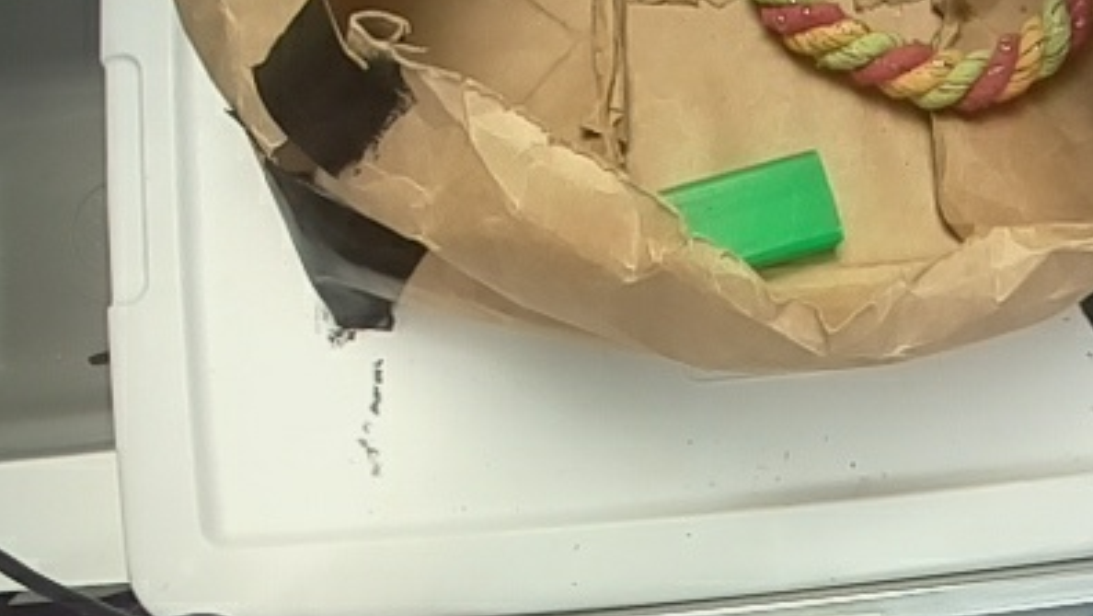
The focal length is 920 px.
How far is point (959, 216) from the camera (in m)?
0.283
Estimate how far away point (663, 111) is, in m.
0.289
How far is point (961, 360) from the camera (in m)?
0.282
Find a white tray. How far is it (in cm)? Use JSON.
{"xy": [669, 473], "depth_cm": 28.4}
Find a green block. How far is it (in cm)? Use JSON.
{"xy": [757, 211], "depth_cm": 27.5}
